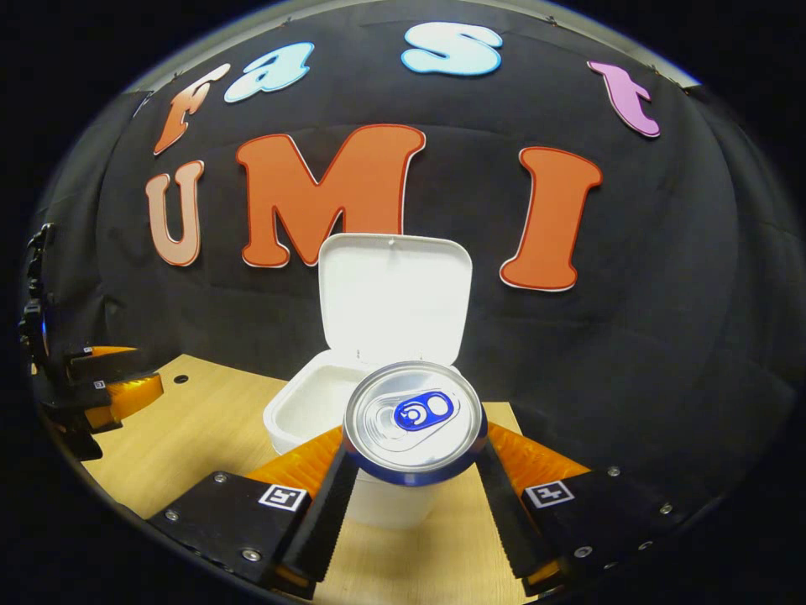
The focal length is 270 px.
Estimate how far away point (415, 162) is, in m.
0.375
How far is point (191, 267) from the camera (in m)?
0.509
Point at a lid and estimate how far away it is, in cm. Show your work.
Position in the image: (393, 276)
Opposite edges: (320, 297), (468, 300)
Size in the image = √((468 - 320)² + (300 - 297)²) = 148 px
Actual size ≈ 19.3 cm
Distance from the camera = focal length × actual size / size in the image = 270 × 19.3 / 148 = 35.2 cm
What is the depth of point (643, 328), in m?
0.432
